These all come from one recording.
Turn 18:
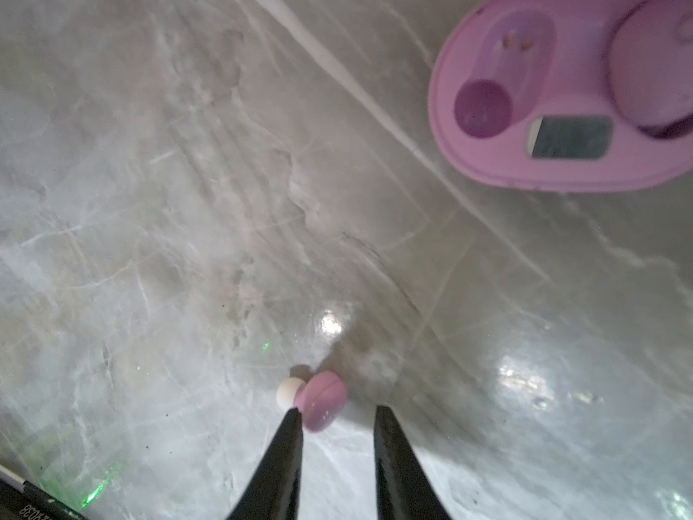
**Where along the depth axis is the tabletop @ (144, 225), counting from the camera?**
~12.3 cm.

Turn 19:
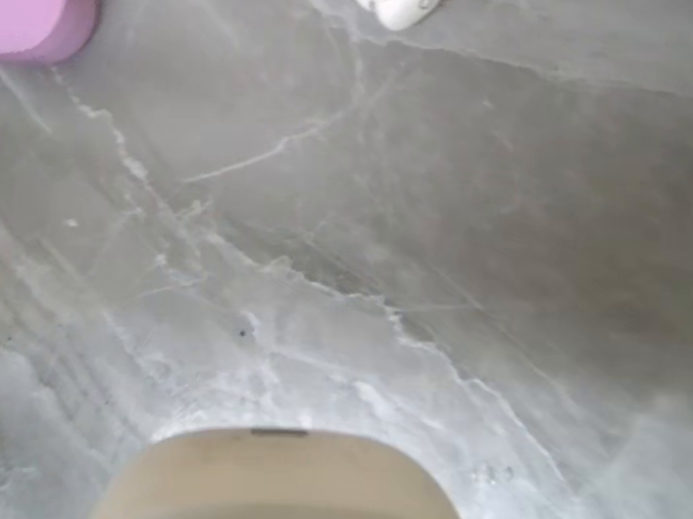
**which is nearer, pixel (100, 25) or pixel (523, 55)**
Pixel (523, 55).

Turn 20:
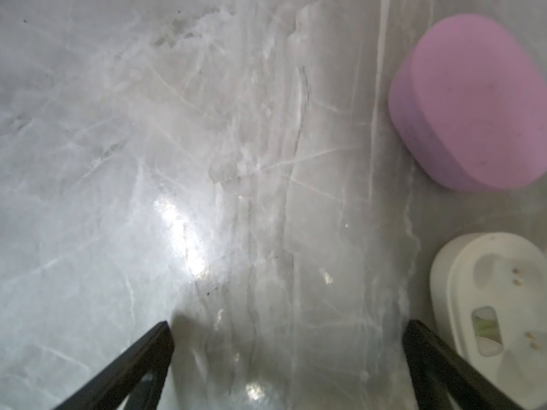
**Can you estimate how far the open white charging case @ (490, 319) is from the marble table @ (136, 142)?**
~15.5 cm.

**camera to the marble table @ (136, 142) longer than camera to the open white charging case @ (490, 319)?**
Yep.

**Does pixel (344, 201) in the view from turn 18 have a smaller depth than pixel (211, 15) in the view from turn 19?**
Yep.

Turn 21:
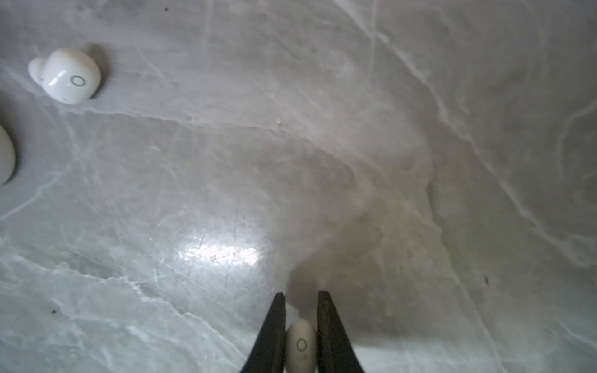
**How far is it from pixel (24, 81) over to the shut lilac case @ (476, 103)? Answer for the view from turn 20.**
~18.0 cm.

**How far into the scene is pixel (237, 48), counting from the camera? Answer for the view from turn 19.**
~22.6 cm.

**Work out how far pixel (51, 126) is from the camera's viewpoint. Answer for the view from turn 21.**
~10.0 cm.

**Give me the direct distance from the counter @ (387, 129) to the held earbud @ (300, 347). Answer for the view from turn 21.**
~8.6 cm.

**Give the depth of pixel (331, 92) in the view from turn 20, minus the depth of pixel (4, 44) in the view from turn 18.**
-2.5 cm.

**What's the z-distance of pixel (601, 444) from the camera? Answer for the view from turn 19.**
~20.4 cm.

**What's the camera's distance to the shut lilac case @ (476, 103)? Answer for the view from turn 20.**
~7.2 cm.

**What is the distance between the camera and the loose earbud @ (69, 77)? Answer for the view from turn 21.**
~8.3 cm.

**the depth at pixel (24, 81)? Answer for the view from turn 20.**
~10.7 cm.

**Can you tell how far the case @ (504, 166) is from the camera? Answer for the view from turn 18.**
~7.1 cm.

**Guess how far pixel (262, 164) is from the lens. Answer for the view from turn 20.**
~10.1 cm.

